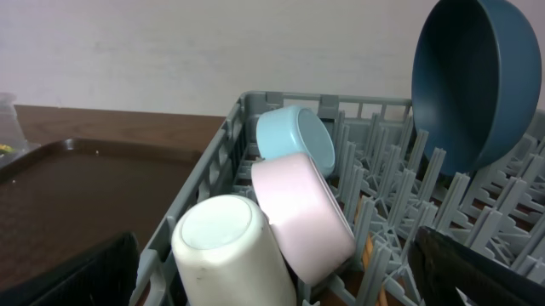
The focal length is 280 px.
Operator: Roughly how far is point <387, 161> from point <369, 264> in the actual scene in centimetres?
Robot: 16.8
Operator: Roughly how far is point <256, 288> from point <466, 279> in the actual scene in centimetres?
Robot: 11.5
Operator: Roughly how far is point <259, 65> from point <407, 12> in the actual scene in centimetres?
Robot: 29.4
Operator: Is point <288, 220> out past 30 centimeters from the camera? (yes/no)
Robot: no
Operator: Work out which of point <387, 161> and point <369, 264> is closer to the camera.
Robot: point <369, 264>
